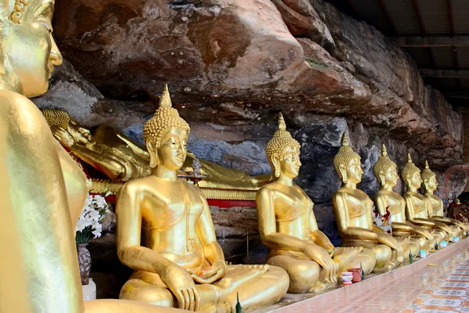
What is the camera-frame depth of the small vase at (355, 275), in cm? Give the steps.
Edges: (347, 270), (362, 270)
True size across the view ~ 13.8 cm
Apparent size = 362 - 347 = 15 px
Focal length ~ 510 px
Distance = focal length * true size / apparent size = 510 * 13.8 / 15 = 469.2 cm
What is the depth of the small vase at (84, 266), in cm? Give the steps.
Edges: (82, 243), (88, 284)
True size across the view ~ 25.9 cm
Apparent size = sqrt((88 - 82)**2 + (284 - 243)**2) = 41 px
Distance = focal length * true size / apparent size = 510 * 25.9 / 41 = 322.2 cm
